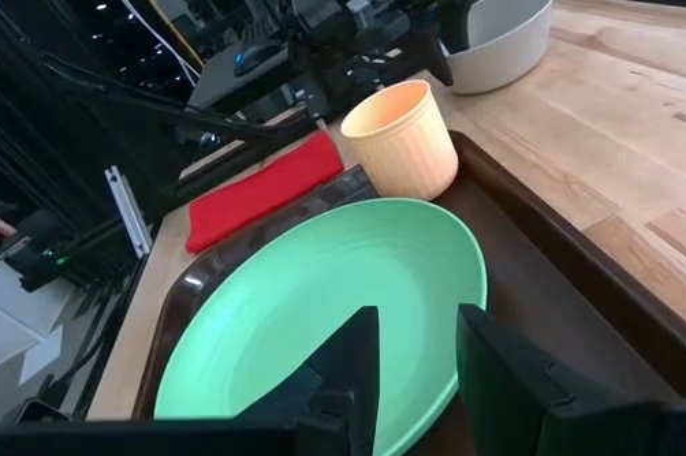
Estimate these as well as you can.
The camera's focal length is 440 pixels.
Is the dark tray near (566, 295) on the gripper's right or left side?
right

What's the remaining forward stroke to the dark tray, in millimetres?
148

Check whether the end effector's approach axis comes within 40 mm of the green plate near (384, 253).
nope

